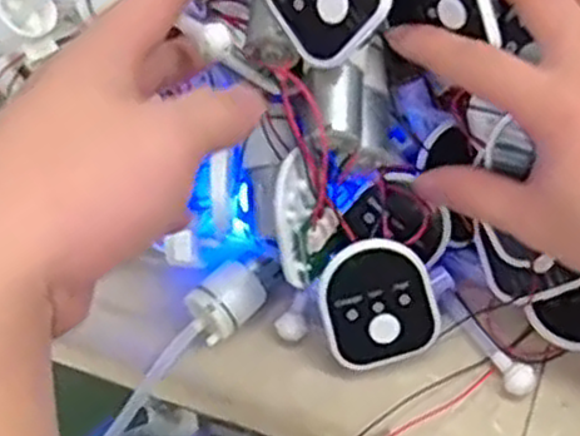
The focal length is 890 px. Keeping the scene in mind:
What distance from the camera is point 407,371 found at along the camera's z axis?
403 millimetres

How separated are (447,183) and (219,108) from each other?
0.136 meters

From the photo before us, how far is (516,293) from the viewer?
1.317 ft

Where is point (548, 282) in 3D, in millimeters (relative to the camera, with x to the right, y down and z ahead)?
(117, 29, 400)

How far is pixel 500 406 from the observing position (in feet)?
1.277

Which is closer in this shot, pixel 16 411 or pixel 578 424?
pixel 16 411

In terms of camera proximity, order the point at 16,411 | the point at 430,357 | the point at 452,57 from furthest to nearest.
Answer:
the point at 430,357, the point at 452,57, the point at 16,411

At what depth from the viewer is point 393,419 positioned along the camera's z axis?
1.282ft

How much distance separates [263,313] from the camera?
41.9cm

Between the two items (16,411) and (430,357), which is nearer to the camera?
(16,411)

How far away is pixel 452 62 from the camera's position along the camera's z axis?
1.177 ft

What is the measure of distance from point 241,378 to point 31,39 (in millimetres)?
178

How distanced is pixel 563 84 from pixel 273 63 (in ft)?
0.389

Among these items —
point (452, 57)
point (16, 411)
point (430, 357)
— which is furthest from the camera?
point (430, 357)

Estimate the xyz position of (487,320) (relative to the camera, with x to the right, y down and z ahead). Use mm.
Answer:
(92, 48, 411)

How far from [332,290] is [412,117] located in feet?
0.302

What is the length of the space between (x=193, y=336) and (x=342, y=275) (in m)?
0.077

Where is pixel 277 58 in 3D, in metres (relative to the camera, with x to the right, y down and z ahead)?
(-0.005, -0.066, 0.376)

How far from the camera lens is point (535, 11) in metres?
0.355

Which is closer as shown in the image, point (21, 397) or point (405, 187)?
point (21, 397)

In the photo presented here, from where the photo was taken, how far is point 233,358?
40.8cm

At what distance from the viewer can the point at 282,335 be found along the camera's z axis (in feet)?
1.343

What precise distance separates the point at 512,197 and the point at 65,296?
188 mm
